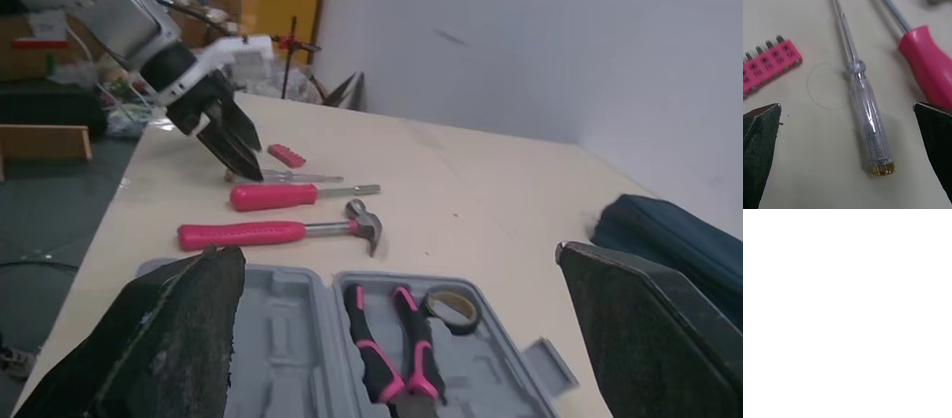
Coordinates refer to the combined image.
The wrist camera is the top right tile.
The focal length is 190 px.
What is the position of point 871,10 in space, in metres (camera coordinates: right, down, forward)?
(0.018, -0.070, 0.137)

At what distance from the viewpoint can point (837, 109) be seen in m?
0.118

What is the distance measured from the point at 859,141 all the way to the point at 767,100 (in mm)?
65

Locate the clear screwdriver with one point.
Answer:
(867, 127)

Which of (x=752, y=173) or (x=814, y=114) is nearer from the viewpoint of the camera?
(x=752, y=173)

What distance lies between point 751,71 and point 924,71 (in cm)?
11.0

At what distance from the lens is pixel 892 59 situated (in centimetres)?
12.6

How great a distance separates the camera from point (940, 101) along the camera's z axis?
11.3 cm

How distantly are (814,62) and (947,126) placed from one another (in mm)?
91

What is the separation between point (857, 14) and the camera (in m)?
0.136

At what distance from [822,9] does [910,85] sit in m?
0.085

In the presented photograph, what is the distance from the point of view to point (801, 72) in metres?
0.126

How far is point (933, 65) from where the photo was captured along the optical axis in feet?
0.373

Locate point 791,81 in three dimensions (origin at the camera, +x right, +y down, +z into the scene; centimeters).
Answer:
(-3.7, -1.5, 12.4)

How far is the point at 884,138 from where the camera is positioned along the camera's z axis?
109mm

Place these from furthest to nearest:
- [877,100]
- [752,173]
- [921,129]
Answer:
1. [877,100]
2. [921,129]
3. [752,173]

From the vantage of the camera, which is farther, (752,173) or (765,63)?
(765,63)

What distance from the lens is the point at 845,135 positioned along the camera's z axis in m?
0.113
